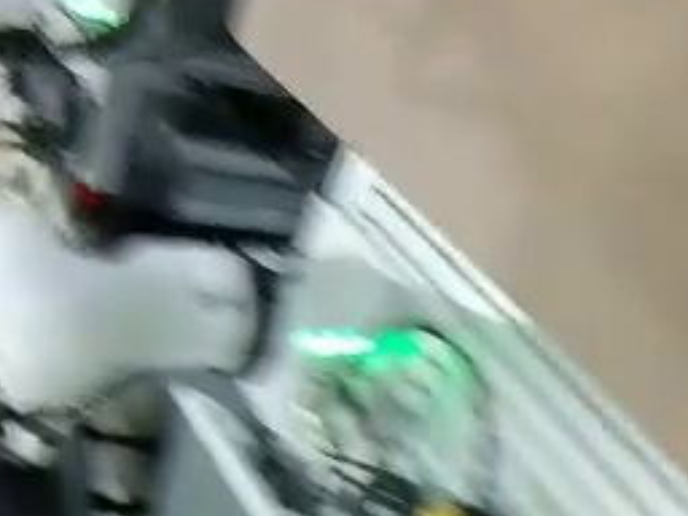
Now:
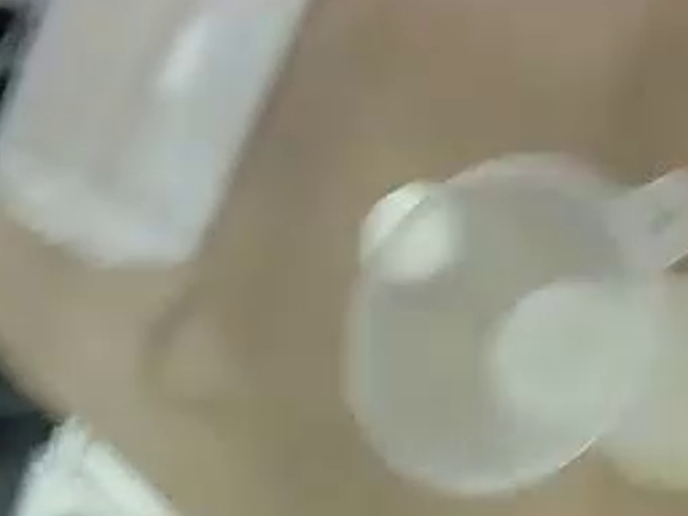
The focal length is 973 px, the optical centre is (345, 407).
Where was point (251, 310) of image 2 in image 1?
[515, 3]
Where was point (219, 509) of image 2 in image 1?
[472, 199]
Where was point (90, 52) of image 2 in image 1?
out of view
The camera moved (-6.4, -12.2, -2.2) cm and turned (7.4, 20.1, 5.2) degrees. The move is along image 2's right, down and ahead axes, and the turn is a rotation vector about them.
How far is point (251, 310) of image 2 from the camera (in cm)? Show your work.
Match in image 1: (515, 3)
Lens distortion: too large to triangulate
Depth ≈ 65.2 cm
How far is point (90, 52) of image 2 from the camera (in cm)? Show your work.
Match in image 1: out of view, so can't triangulate
Depth ≈ 74.2 cm
